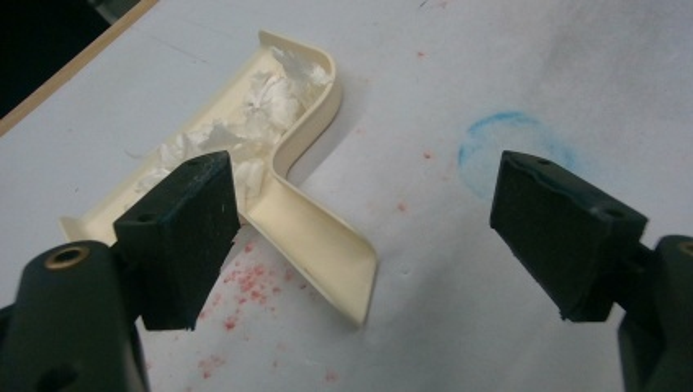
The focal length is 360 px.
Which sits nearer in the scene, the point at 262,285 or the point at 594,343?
the point at 594,343

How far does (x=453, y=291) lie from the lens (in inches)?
5.26

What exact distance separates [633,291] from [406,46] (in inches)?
6.99

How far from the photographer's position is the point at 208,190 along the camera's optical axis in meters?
0.089

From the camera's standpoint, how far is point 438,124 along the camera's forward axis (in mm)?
174

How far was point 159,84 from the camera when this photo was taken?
11.01 inches

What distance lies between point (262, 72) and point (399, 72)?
3.83 inches

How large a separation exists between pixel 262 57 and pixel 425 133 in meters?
0.143

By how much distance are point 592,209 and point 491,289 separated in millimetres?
68

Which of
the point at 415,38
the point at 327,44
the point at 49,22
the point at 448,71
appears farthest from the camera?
the point at 49,22

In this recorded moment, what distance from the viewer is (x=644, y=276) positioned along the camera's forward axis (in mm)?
67

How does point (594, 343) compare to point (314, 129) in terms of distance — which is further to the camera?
point (314, 129)

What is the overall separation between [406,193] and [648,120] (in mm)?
101

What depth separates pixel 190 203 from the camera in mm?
79

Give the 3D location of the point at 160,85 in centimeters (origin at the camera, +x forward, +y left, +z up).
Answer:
(27.8, 14.5, 8.7)

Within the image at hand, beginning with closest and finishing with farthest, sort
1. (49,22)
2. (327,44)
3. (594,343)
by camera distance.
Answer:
(594,343)
(327,44)
(49,22)

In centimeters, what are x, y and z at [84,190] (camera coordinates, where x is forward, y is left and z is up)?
(24.1, 17.9, 0.4)

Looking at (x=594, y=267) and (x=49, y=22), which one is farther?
(x=49, y=22)

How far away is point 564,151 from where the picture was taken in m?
0.147

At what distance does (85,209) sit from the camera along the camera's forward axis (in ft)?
0.753

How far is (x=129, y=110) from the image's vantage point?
27.4cm

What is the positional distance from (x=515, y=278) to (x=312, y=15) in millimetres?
224

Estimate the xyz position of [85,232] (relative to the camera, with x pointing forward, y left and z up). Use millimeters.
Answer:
(217, 161, -23)
